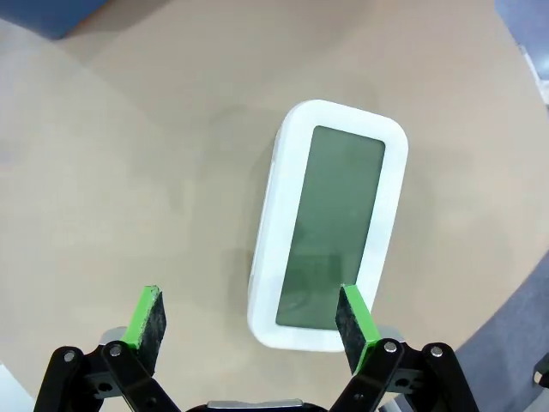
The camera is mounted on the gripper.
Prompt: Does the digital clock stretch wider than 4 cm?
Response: Yes.

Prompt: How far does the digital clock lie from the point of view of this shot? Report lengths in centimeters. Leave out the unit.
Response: 16.1

